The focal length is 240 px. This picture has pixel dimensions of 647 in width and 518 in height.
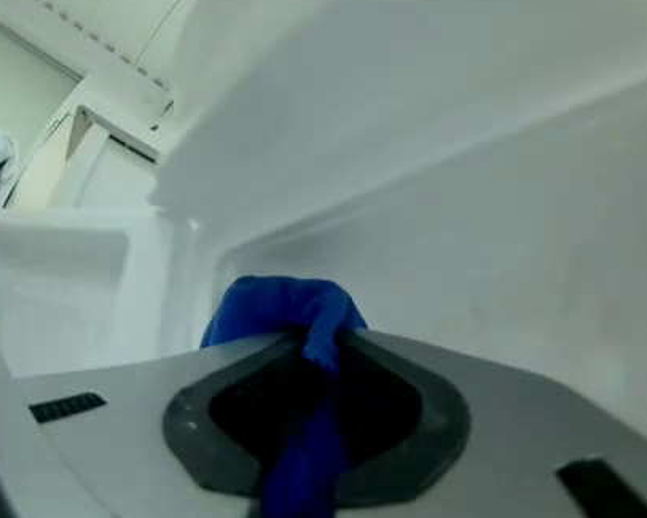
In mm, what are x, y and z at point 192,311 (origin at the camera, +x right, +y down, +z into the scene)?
(-73, 31, 126)

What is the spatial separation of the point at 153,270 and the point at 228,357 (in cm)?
8.2

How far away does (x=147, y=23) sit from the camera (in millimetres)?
1393

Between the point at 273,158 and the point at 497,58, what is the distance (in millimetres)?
87

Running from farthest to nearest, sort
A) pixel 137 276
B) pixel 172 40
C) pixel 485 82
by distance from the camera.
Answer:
pixel 172 40, pixel 137 276, pixel 485 82

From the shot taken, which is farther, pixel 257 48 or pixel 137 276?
pixel 137 276

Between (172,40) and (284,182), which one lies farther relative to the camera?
(172,40)

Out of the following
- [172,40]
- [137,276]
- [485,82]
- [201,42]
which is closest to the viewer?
[485,82]

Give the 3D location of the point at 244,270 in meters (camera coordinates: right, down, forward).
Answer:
(-0.042, 0.007, 0.127)

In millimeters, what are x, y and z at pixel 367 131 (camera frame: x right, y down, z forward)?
(15, -43, 74)

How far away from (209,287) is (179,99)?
4.11 inches

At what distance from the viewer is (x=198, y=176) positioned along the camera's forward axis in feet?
0.346

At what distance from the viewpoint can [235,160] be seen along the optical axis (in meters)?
0.095

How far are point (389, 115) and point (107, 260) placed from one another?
0.201 metres

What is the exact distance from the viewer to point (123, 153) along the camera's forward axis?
0.463m

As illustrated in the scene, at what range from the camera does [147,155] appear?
52.5 centimetres

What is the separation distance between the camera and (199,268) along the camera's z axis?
134 mm

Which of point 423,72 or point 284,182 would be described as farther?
point 284,182

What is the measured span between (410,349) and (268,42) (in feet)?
0.397

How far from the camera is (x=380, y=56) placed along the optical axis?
0.179 ft

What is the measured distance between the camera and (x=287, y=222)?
4.19 inches

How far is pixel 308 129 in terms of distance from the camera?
7.9 centimetres

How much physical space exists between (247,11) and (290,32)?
3.1cm
